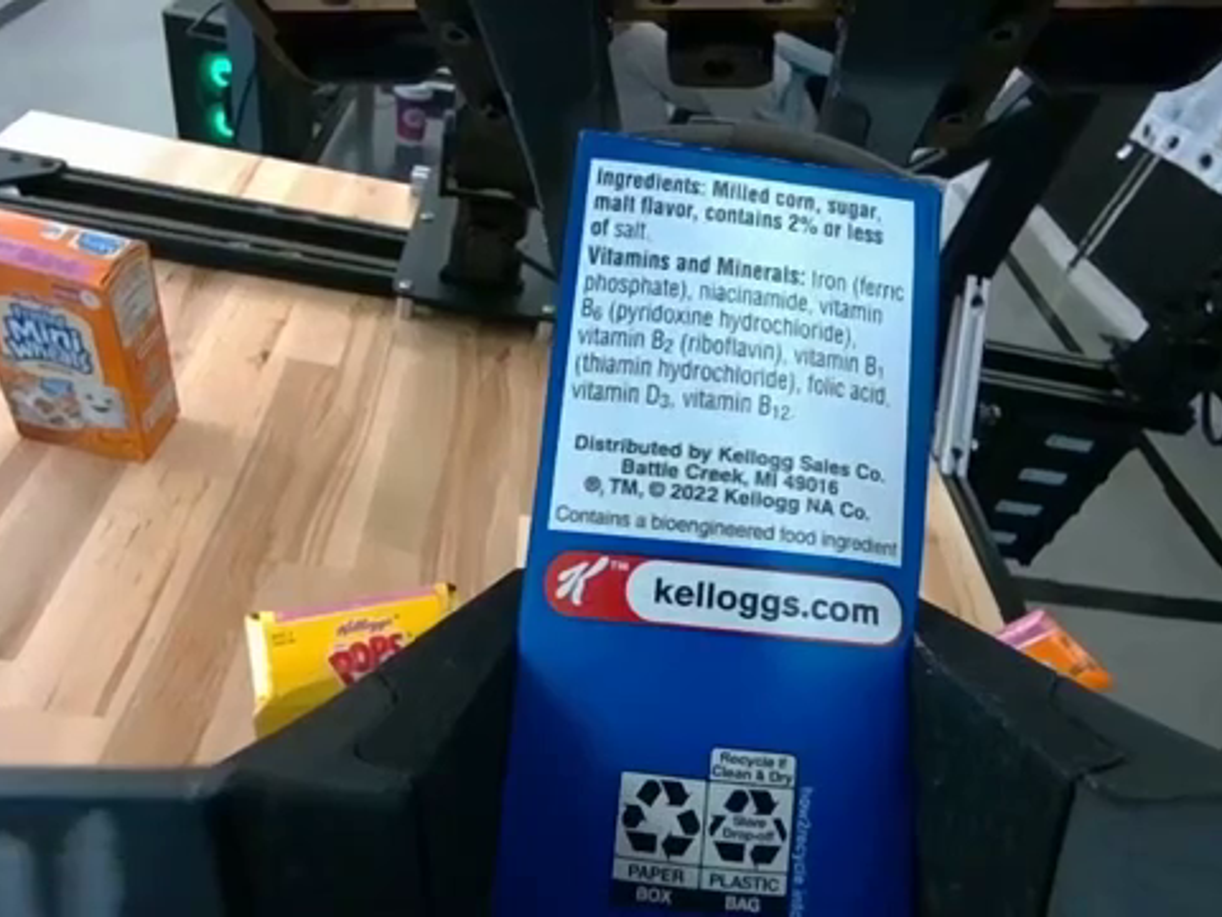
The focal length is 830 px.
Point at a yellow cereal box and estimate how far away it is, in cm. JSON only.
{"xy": [322, 648], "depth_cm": 27.1}
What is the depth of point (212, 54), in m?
1.870
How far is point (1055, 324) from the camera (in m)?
2.976
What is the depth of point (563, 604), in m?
0.085
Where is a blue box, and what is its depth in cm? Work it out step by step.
Pixel: (706, 767)
Edges: (534, 523), (920, 551)
Size in the image = √((920 − 534)² + (551 − 523)²) = 387 px
Actual size ≈ 4.1 cm
Distance from the camera = focal length × actual size ÷ size in the image = 830 × 4.1 ÷ 387 = 8.8 cm
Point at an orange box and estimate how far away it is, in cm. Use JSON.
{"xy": [54, 278], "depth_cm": 38.5}
